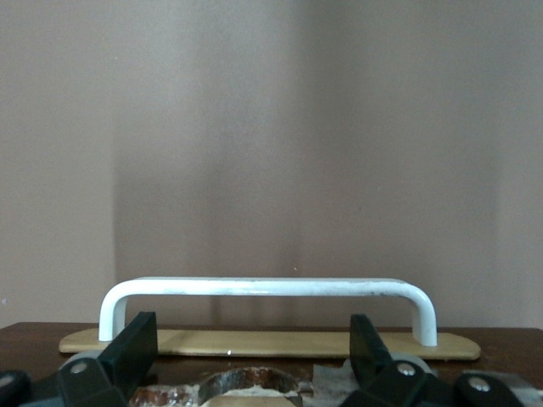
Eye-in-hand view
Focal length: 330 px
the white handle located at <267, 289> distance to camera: 0.155 m
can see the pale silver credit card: no
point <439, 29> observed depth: 0.286 m
